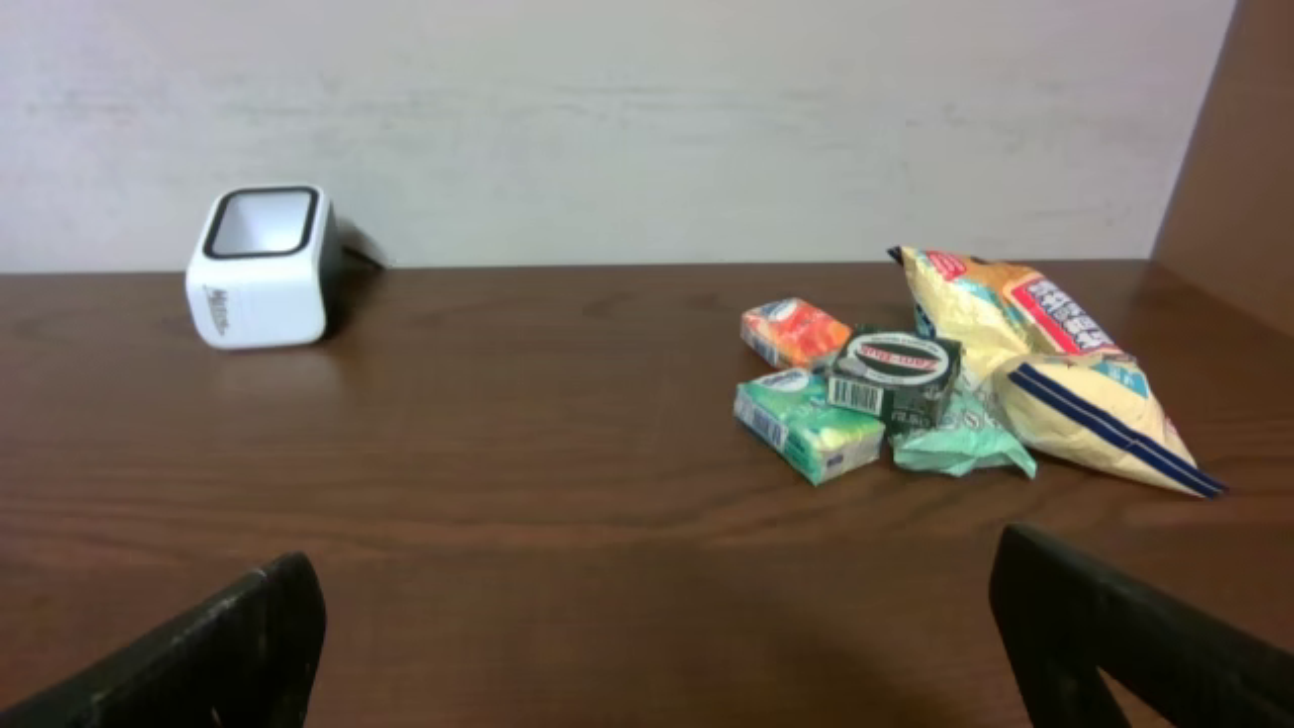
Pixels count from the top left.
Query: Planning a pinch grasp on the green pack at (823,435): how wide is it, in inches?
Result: 1.6 inches
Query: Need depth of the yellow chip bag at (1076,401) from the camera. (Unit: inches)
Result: 13.4 inches
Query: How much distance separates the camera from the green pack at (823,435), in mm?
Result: 357 millimetres
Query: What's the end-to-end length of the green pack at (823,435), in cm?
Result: 7.6 centimetres
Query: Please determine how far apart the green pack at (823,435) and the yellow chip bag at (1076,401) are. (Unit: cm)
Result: 13.1 centimetres
